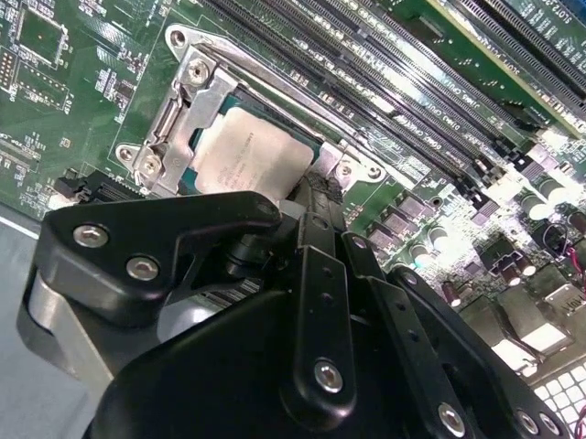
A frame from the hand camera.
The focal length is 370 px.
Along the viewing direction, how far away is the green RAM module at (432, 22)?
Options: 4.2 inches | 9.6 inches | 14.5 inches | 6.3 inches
4.2 inches
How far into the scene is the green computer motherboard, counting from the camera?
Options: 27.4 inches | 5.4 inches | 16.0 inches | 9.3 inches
5.4 inches
